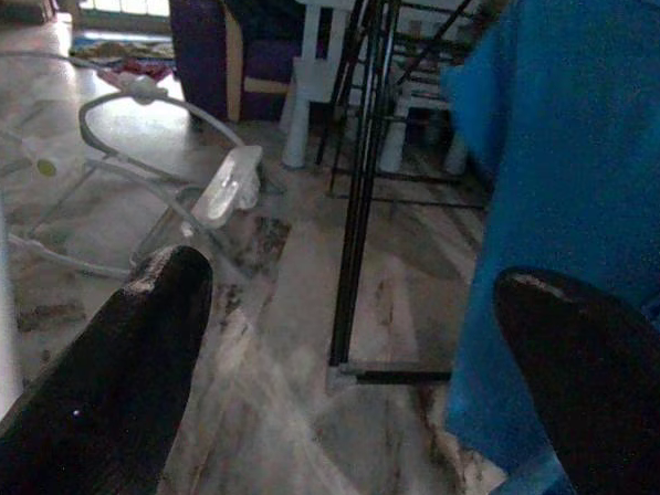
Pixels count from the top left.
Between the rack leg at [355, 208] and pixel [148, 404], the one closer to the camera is pixel [148, 404].
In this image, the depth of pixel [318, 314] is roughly 39 inches.
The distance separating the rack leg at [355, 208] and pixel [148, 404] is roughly 26 inches.
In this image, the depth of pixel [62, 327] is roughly 33 inches.
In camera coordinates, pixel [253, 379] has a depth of 33 inches.
